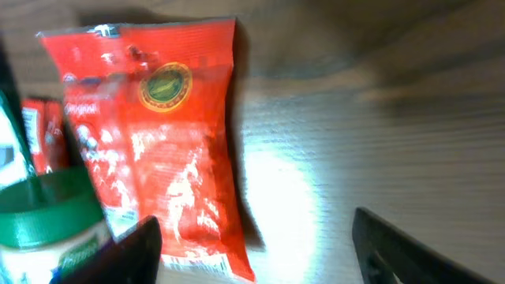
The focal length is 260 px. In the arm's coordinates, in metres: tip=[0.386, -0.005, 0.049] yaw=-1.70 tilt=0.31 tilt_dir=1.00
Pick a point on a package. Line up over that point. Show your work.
Package: pixel (43, 111)
Spot straight below the gripper: (280, 168)
Gap right in the picture ~ -0.180 m
Gap up in the picture ~ 0.025 m
Picture right, in the arm's axes = (cos(yaw), sin(yaw)) = (cos(-1.70), sin(-1.70)) = (-0.129, -0.992)
Picture up, in the arm's axes = (-sin(yaw), cos(yaw)) = (0.992, -0.129)
Move = gap right * picture right + gap up * picture up = -0.180 * (-0.129, -0.992) + 0.025 * (0.992, -0.129) = (0.048, 0.175) m
Target = tip + move = (0.386, -0.005) + (0.048, 0.175) = (0.434, 0.170) m
Distance to move = sqrt(0.048**2 + 0.175**2) = 0.181 m
Already lined up (within 0.02 m)? 0.181 >= 0.02, so no
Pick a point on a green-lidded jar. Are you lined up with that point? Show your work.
Green-lidded jar: pixel (55, 233)
Spot straight below the gripper: (280, 168)
Gap right in the picture ~ -0.124 m
Gap up in the picture ~ -0.037 m
Picture right, in the arm's axes = (cos(yaw), sin(yaw)) = (cos(-1.70), sin(-1.70)) = (-0.129, -0.992)
Picture up, in the arm's axes = (-sin(yaw), cos(yaw)) = (0.992, -0.129)
Move = gap right * picture right + gap up * picture up = -0.124 * (-0.129, -0.992) + (-0.037) * (0.992, -0.129) = (-0.021, 0.128) m
Target = tip + move = (0.386, -0.005) + (-0.021, 0.128) = (0.365, 0.123) m
Distance to move = sqrt((-0.021)**2 + 0.128**2) = 0.130 m
Lined up (within 0.02 m)? 0.130 >= 0.02, so no
